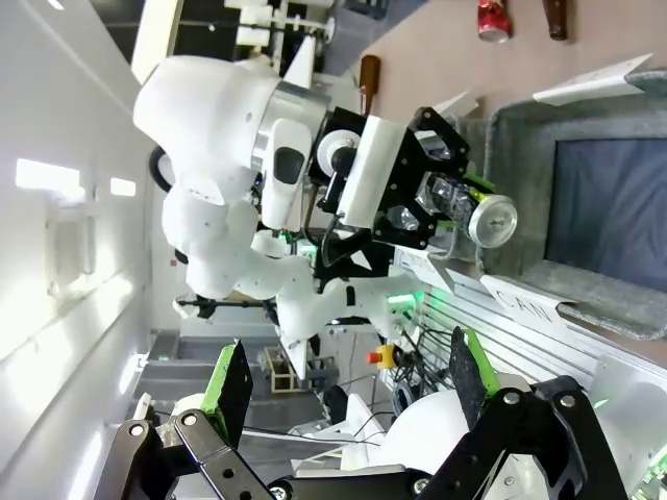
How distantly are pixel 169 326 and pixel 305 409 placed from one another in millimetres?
2818

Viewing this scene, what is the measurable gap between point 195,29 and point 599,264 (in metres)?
6.938

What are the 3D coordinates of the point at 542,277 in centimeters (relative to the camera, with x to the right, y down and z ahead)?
(25.6, 2.6, 42.9)

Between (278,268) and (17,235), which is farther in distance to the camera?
(17,235)

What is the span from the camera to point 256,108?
283 mm

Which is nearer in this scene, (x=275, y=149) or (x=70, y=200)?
(x=275, y=149)

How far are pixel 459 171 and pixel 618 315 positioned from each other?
0.212 meters

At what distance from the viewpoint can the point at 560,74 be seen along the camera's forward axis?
414 mm

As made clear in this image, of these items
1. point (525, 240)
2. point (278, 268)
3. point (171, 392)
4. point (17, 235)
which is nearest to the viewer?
point (525, 240)

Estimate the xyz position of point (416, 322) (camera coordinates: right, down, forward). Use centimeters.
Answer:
(20.8, 17.6, 99.3)

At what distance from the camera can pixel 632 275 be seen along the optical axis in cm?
32.2

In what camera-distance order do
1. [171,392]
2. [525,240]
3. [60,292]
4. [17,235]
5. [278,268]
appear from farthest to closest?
[171,392] > [60,292] > [17,235] > [278,268] > [525,240]

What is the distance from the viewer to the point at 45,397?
185.6cm

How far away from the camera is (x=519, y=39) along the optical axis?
483mm

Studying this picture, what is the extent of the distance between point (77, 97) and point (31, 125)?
832 mm

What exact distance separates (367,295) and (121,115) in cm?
407.9

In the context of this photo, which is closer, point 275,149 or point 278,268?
point 275,149

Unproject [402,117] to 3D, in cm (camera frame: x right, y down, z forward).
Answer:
(15.7, -34.2, 87.7)

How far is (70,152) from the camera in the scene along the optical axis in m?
2.456

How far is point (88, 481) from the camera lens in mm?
2281

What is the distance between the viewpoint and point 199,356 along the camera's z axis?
202.55 inches

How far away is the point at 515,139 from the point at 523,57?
166 mm

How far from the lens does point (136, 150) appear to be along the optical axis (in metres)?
4.367
